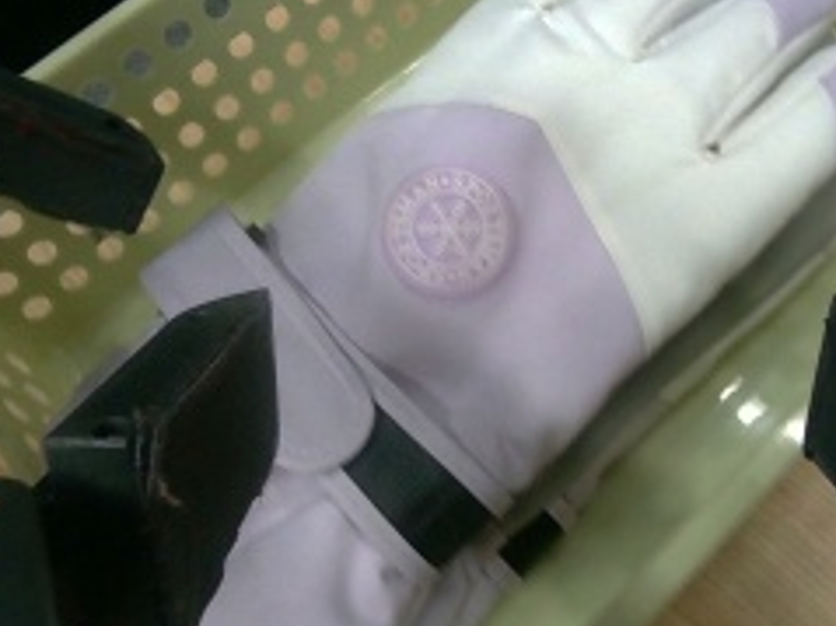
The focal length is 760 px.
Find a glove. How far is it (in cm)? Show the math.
Pixel: (589, 159)
Edge pixels: (323, 162), (597, 406)
Span in the image = sqrt((597 - 323)^2 + (406 - 162)^2) = 367 px
Physical span ≈ 8.9 cm
Depth = focal length * physical span / span in the image = 760 * 8.9 / 367 = 18.4 cm
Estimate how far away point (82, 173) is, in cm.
14.6
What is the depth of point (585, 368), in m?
0.161
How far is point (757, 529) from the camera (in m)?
0.196
